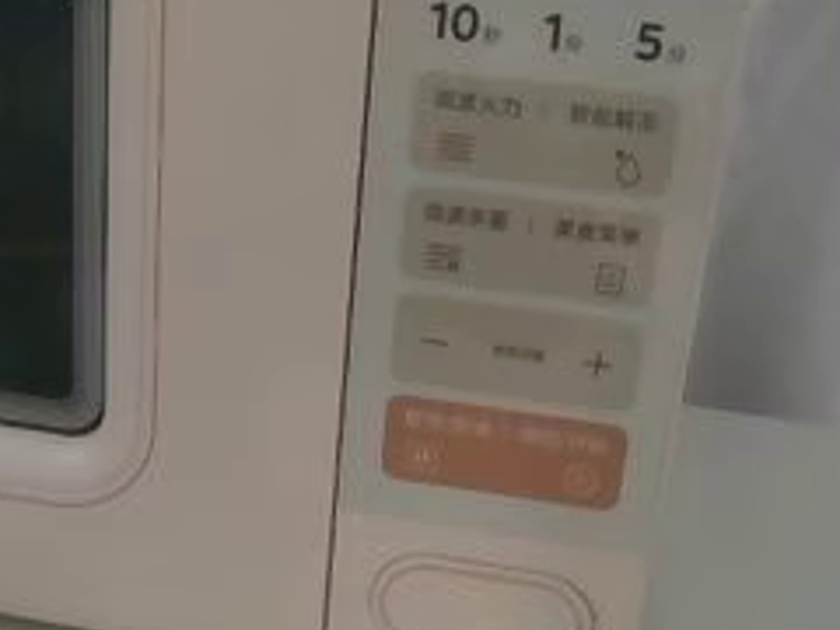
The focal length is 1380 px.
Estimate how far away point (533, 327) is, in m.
0.32
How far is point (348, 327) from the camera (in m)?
0.33
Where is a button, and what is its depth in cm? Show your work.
Location: (481, 610)
Edge pixels: (371, 594), (592, 628)
Span in the image = √((592 − 371)² + (628 − 594)²) = 224 px
Actual span ≈ 5.7 cm
Depth = focal length × actual span / span in the image = 1380 × 5.7 / 224 = 35.1 cm
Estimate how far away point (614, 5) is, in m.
0.29
